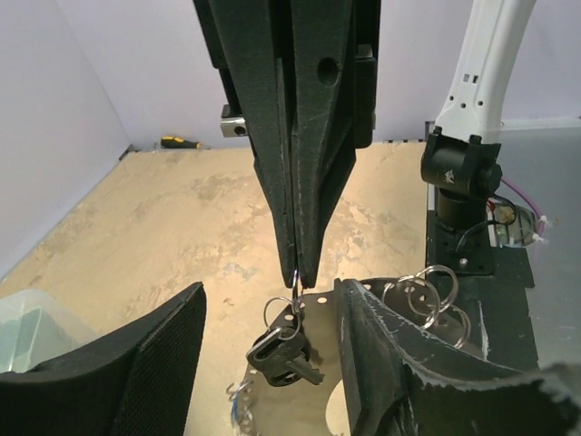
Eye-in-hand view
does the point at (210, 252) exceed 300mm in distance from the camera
Yes.
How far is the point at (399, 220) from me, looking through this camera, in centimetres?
About 59.5cm.
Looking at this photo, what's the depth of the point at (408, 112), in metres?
About 0.772m from the camera.
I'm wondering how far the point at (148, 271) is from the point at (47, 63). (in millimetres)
Roughly 511mm.
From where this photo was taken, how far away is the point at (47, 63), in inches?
31.4in from the camera.
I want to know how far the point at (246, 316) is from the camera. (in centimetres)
About 51.6cm.
